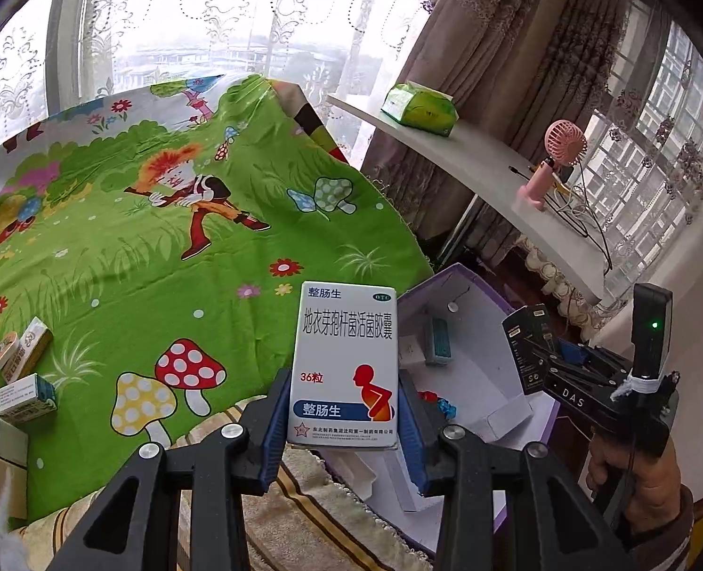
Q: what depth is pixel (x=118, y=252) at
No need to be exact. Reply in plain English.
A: Roughly 261 millimeters from the viewpoint.
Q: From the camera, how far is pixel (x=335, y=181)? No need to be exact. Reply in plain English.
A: Close to 380 millimeters.
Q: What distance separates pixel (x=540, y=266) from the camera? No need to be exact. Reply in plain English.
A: About 1360 millimeters from the camera.
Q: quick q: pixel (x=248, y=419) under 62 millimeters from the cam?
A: no
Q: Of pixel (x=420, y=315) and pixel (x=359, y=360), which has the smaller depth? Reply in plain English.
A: Looks like pixel (x=359, y=360).
